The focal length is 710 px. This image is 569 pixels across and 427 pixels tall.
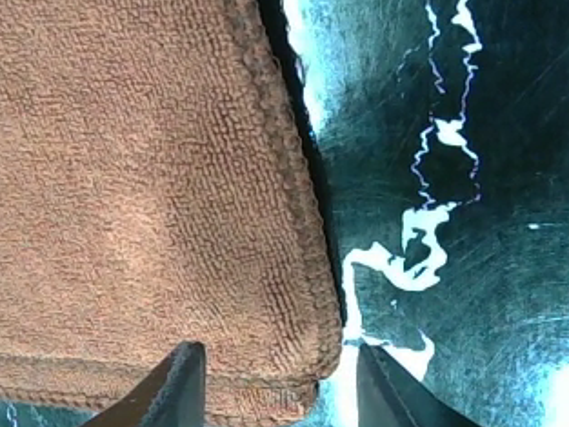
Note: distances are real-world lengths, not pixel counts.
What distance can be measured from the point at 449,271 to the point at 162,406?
2.68 inches

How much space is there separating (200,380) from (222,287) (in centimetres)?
3.1

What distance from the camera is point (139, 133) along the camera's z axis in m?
0.15

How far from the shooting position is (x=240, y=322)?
0.17 m

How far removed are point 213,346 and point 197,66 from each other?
0.237 feet

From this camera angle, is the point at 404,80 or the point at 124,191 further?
the point at 124,191

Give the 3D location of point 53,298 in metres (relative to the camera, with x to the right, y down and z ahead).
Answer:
(-0.062, 0.023, 0.191)

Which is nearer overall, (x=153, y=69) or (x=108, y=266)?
(x=153, y=69)

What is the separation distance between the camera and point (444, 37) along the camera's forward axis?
4.83 inches

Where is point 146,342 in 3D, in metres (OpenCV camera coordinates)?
(-0.037, 0.034, 0.187)

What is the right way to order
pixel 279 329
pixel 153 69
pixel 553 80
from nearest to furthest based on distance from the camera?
pixel 553 80 → pixel 153 69 → pixel 279 329

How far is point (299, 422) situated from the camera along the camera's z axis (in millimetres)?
185

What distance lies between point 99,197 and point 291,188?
0.05 meters

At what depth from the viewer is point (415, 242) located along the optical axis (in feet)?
0.48

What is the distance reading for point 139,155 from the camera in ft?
0.51

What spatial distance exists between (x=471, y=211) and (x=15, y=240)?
0.12 metres

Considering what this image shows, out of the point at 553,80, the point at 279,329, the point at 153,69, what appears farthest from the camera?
the point at 279,329

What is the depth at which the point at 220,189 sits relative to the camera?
153 mm

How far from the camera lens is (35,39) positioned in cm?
15.0

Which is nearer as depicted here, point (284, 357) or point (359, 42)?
point (359, 42)

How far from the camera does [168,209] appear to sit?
0.527 ft

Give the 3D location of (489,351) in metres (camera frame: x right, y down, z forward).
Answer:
(0.045, 0.030, 0.152)
